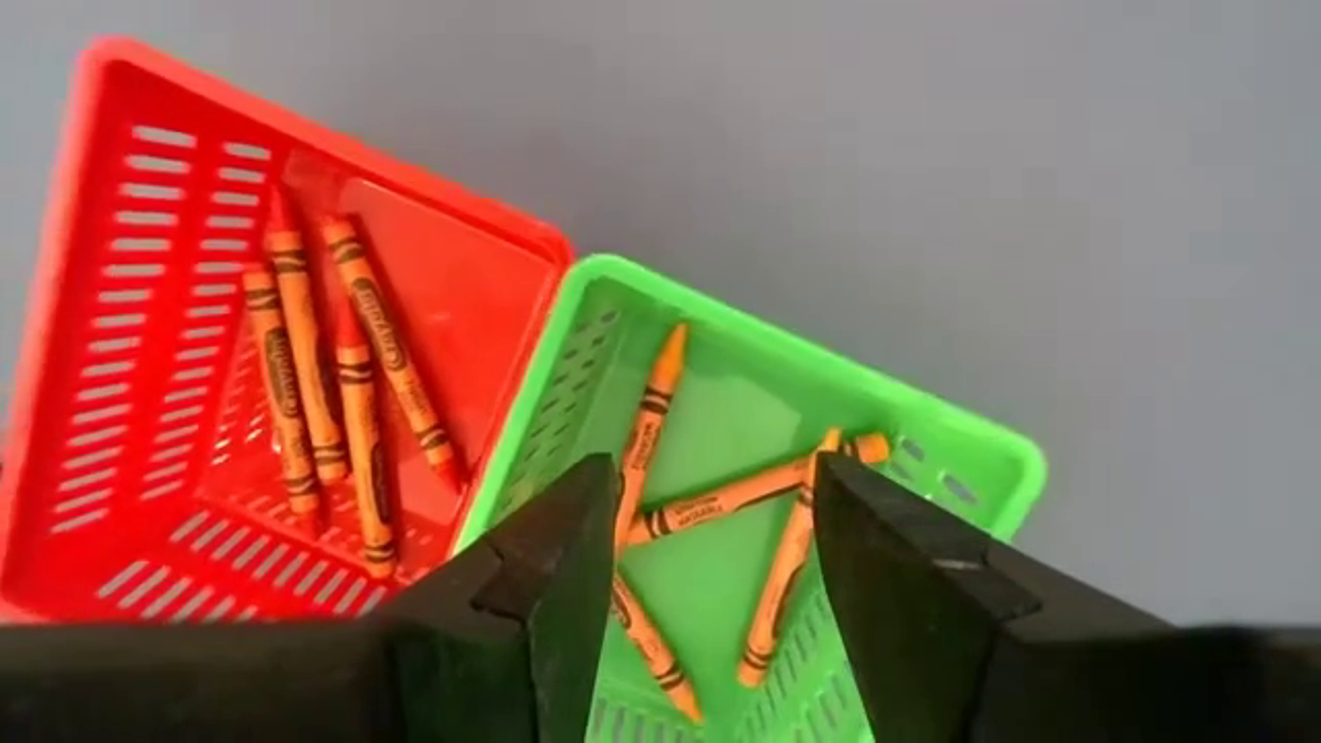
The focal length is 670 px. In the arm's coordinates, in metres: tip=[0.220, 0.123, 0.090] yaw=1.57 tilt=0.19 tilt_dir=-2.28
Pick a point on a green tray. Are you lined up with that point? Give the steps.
Green tray: at (754, 403)
Spot straight below the gripper: (739, 358)
Error right in the picture ~ 0.005 m
Error up in the picture ~ -0.013 m
Picture right, in the arm's axes = (cos(yaw), sin(yaw)) = (cos(1.57), sin(1.57)) = (0.001, 1.000)
Picture up, in the arm's axes = (-sin(yaw), cos(yaw)) = (-1.000, 0.001)
Move = error right * picture right + error up * picture up = 0.005 * (0.001, 1.000) + (-0.013) * (-1.000, 0.001) = (0.013, 0.005) m
New position = tip + move = (0.220, 0.123) + (0.013, 0.005) = (0.233, 0.128) m
Distance to move = sqrt(0.013**2 + 0.005**2) = 0.014 m
Lined up (within 0.02 m)? 0.014 < 0.02, so yes
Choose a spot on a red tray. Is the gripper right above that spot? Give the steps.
Red tray: at (242, 353)
Spot straight below the gripper: (739, 358)
Error right in the picture ~ -0.157 m
Error up in the picture ~ -0.001 m
Picture right, in the arm's axes = (cos(yaw), sin(yaw)) = (cos(1.57), sin(1.57)) = (0.001, 1.000)
Picture up, in the arm's axes = (-sin(yaw), cos(yaw)) = (-1.000, 0.001)
Move = error right * picture right + error up * picture up = -0.157 * (0.001, 1.000) + (-0.001) * (-1.000, 0.001) = (0.001, -0.157) m
New position = tip + move = (0.220, 0.123) + (0.001, -0.157) = (0.221, -0.034) m
Distance to move = sqrt(0.001**2 + (-0.157)**2) = 0.157 m
Lined up (within 0.02 m)? 0.157 >= 0.02, so no
